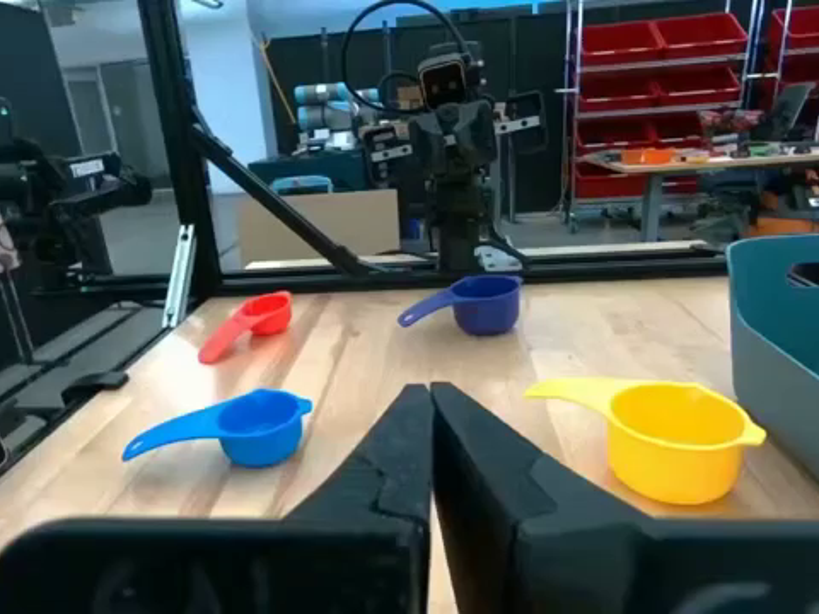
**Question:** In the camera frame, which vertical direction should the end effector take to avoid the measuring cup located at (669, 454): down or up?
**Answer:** up

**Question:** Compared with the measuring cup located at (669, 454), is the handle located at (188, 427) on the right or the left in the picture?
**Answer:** left

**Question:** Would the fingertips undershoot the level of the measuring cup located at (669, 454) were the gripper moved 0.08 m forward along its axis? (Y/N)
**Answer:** Y

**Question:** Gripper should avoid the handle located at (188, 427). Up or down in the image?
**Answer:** up

